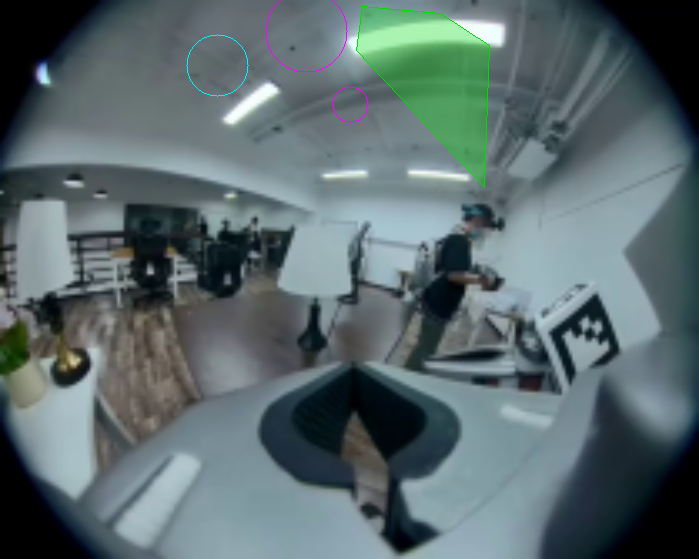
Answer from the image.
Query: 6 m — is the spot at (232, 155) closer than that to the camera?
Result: Yes
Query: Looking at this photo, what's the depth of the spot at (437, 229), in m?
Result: 3.63 m
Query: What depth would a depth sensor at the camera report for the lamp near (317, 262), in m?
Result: 0.40 m
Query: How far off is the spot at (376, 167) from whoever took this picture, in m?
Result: 3.42 m
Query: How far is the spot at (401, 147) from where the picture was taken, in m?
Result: 2.62 m
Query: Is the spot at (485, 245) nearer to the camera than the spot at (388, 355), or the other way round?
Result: The spot at (388, 355)
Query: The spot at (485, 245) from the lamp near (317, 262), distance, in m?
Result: 4.46 m
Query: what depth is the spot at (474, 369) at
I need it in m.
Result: 0.12 m
